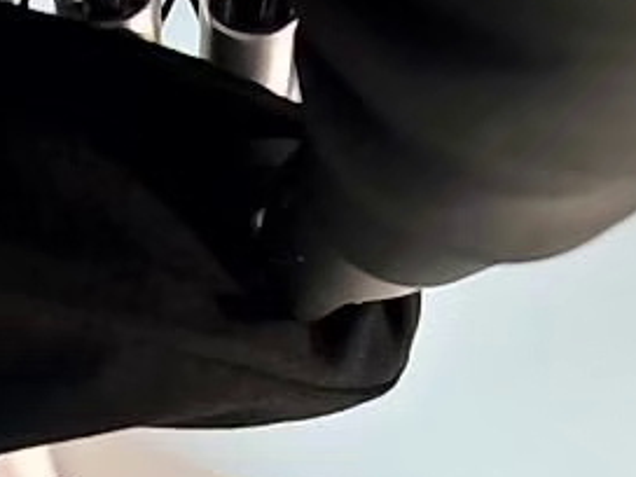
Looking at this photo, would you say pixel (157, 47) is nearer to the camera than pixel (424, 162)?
No.

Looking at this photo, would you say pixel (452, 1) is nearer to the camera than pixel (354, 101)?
Yes.

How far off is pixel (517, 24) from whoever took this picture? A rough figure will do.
9 centimeters.

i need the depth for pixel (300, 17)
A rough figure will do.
11 centimeters.

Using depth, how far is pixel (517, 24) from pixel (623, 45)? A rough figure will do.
1 centimeter.

